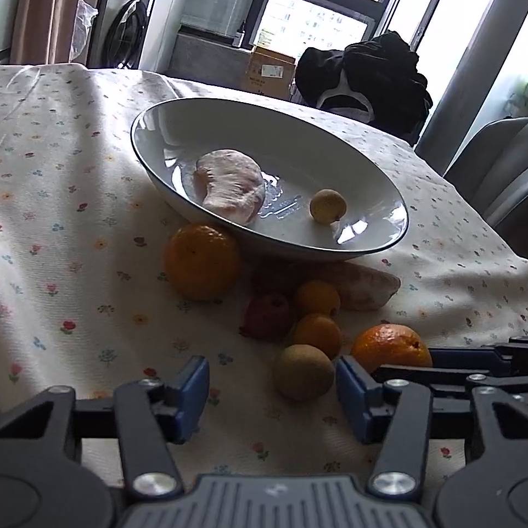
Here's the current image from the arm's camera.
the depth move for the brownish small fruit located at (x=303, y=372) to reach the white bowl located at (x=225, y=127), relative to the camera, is farther
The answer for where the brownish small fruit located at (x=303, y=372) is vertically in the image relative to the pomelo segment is down.
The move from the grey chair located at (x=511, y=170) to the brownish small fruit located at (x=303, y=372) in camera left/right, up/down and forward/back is 27.7in left, 13.2in down and 34.6in back.
